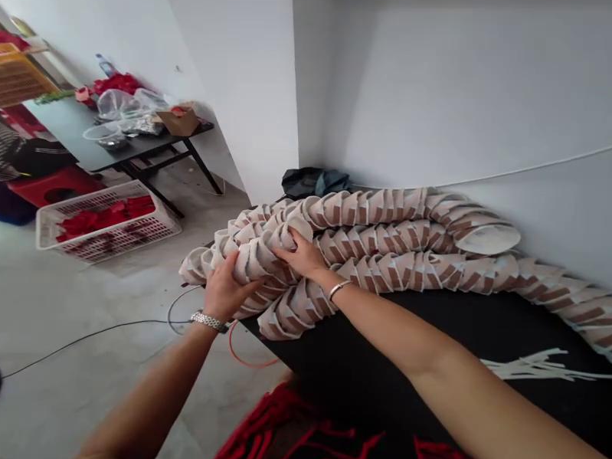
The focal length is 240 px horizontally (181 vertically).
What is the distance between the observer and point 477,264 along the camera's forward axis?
59.0 cm

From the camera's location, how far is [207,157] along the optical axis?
5.064 feet

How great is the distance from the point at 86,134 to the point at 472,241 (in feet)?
5.11

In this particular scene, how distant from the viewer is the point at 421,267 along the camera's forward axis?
58.6 cm

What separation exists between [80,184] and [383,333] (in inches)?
81.64

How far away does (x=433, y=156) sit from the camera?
641 millimetres

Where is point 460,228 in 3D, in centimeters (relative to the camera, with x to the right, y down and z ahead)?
(36.9, -0.6, 60.4)

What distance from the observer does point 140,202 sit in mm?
1544

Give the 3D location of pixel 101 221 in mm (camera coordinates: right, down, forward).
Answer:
(-1284, -64, 1449)

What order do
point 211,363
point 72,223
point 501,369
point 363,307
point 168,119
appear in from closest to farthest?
point 363,307 < point 501,369 < point 168,119 < point 211,363 < point 72,223

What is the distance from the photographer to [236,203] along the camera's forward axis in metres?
1.62

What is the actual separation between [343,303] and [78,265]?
182.5cm

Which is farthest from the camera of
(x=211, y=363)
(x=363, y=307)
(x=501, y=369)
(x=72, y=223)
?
(x=72, y=223)

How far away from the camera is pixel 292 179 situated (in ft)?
2.63

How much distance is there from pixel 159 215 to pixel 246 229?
3.450 ft

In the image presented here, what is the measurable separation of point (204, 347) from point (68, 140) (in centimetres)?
145.2

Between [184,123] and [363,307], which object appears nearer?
[363,307]

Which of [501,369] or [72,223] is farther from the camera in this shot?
[72,223]

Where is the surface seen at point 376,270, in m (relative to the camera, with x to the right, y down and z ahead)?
(0.161, 0.124, 0.576)

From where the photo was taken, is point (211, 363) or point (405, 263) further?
point (211, 363)

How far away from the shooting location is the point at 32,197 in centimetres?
135.0

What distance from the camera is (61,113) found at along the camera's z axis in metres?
1.17

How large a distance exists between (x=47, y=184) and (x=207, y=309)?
73.73 inches
